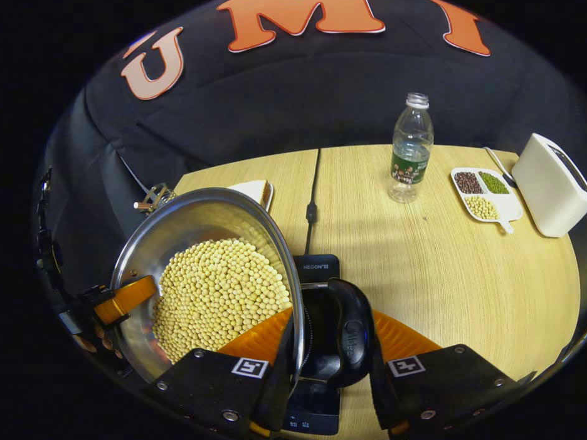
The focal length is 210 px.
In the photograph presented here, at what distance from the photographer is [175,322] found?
0.189 m

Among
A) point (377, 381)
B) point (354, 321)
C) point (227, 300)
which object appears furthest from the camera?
point (227, 300)

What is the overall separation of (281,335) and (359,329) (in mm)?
43

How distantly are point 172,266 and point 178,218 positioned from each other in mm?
76

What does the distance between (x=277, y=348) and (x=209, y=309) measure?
132 millimetres

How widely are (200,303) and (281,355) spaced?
0.150 meters

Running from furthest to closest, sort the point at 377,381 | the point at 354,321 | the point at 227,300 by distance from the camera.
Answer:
1. the point at 227,300
2. the point at 354,321
3. the point at 377,381

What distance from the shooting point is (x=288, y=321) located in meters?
0.113

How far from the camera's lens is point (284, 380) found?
0.212 ft

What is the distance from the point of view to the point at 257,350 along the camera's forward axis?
0.275 ft

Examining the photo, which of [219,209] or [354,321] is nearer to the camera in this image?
[354,321]

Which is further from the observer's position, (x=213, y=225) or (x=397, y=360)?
(x=213, y=225)

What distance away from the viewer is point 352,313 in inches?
3.99

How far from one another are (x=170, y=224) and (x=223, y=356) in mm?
206

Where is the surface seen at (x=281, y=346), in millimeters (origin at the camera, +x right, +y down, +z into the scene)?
(-8, 72, 87)

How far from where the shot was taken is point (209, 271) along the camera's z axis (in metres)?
0.214

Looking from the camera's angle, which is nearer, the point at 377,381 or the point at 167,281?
the point at 377,381

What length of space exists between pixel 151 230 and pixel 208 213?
94 mm

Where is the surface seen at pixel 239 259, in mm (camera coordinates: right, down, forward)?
(-58, 47, 214)

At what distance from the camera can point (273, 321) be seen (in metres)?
0.115

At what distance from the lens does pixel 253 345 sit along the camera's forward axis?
3.46 inches

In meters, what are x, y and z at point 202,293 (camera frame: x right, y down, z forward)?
(-0.104, 0.088, 0.199)

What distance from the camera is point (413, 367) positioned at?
1.96 inches
